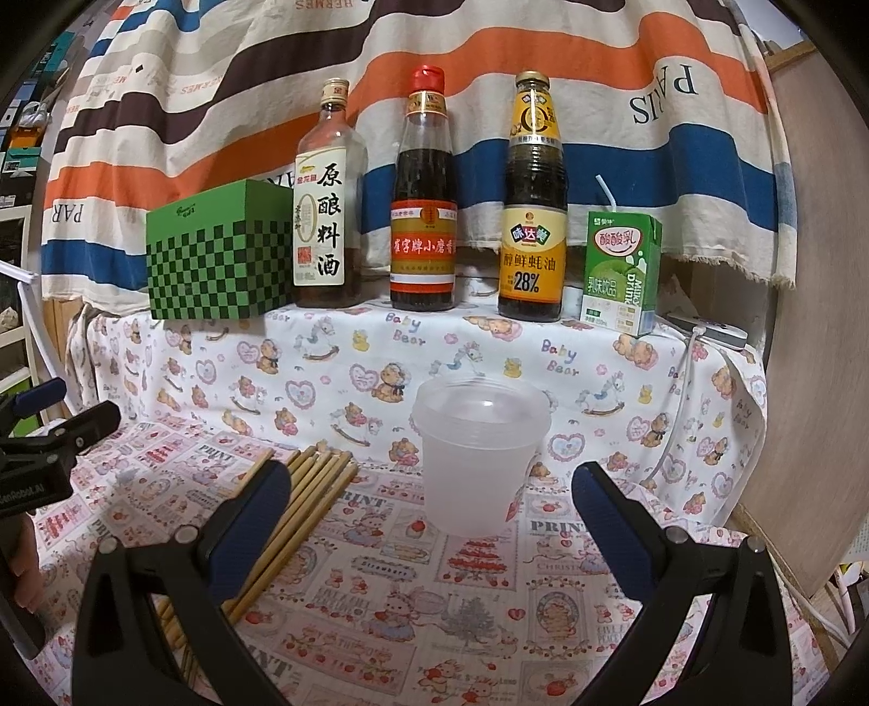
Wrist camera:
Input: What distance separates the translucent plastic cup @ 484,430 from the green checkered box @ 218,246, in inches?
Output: 11.1 inches
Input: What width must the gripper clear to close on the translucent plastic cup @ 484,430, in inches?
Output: 2.9 inches
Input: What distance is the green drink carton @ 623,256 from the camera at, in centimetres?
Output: 24.4 centimetres
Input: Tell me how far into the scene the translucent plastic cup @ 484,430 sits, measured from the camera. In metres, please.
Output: 0.190 metres
